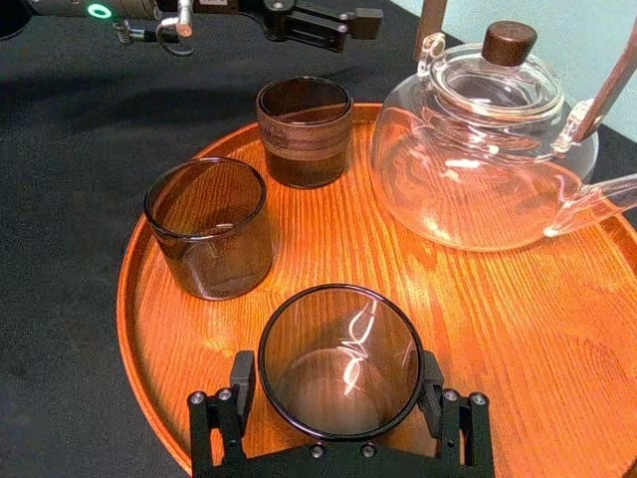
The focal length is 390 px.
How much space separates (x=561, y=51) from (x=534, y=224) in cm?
27.5

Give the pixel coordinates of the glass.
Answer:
[338, 344]

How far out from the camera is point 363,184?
1.024ft

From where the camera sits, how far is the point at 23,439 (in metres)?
0.191

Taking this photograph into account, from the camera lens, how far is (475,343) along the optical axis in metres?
0.221

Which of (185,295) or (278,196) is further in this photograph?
(278,196)

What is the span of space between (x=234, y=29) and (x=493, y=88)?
0.426 meters

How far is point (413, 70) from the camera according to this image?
450mm

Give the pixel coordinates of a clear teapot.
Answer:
(488, 150)

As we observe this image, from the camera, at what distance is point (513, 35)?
20.8 cm

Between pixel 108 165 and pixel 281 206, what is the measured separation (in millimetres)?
160

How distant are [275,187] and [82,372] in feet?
0.588

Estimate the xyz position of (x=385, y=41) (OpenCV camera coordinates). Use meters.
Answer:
(0.084, -0.264, 0.504)

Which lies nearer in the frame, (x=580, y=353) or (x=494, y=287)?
(x=580, y=353)

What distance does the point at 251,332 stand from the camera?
22.6cm

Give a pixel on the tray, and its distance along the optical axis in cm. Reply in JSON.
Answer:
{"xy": [557, 329], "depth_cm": 22.6}

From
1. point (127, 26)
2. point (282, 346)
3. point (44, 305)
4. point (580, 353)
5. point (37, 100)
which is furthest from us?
point (37, 100)

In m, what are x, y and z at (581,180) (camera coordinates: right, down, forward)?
(0.150, -0.037, 0.223)

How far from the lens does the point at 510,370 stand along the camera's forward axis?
210mm

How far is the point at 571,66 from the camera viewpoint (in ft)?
1.291
